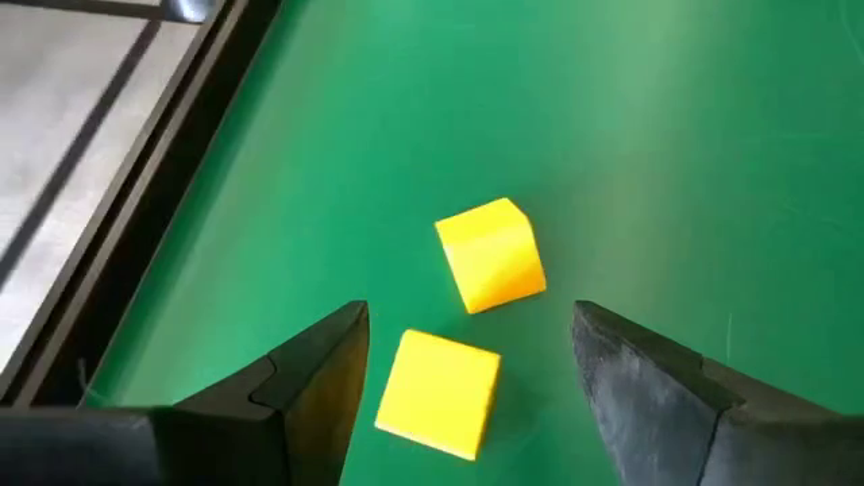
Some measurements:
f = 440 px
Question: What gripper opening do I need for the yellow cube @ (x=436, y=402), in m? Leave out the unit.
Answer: 0.029

